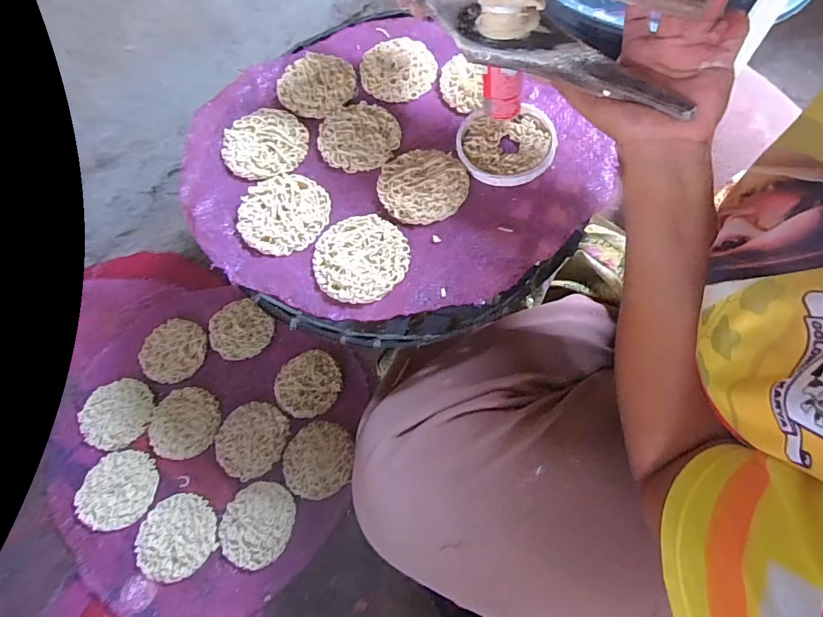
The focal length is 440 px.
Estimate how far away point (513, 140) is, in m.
0.39
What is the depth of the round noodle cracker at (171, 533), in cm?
44.9
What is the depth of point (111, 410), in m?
0.50
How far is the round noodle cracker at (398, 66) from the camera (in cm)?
44.3
